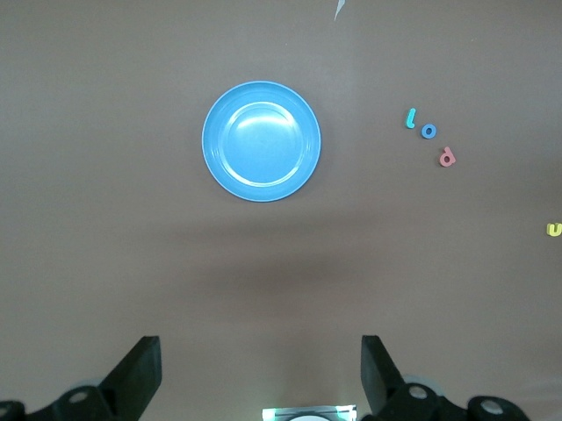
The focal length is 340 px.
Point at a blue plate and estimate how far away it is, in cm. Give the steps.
Position in the image: (260, 129)
Edges: (261, 82), (261, 201)
Size in pixels = 201 − 82 = 119 px
True size ≈ 19.8 cm
Distance = focal length × true size / size in pixels = 340 × 19.8 / 119 = 56.6 cm
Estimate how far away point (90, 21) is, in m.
0.55
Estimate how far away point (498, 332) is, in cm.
67.7
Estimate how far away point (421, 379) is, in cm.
69.3
